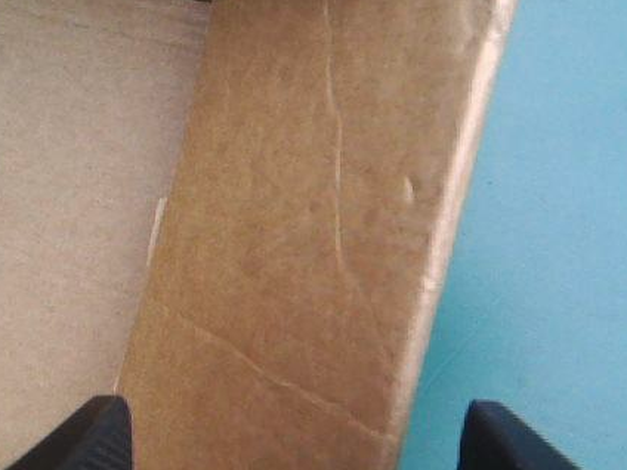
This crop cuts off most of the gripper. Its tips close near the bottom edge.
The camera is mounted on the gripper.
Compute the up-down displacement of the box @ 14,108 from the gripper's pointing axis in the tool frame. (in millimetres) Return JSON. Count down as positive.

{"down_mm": -35}

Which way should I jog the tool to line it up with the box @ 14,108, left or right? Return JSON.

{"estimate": "left"}

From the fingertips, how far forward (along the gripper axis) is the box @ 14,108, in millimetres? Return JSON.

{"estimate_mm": 134}

